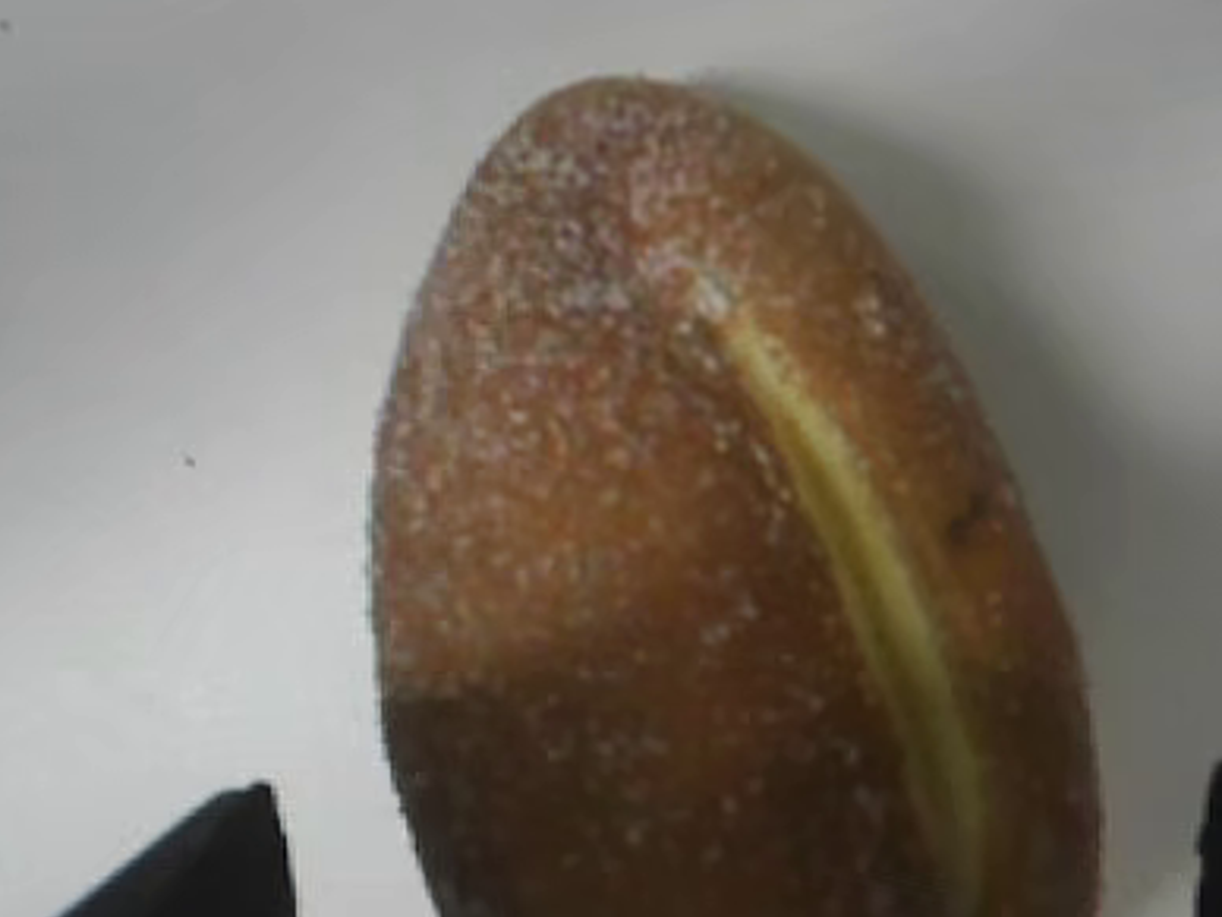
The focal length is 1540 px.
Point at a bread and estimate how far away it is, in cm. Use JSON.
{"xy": [732, 697], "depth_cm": 12.1}
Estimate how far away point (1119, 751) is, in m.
0.191
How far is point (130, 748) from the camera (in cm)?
20.0
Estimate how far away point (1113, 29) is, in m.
0.182
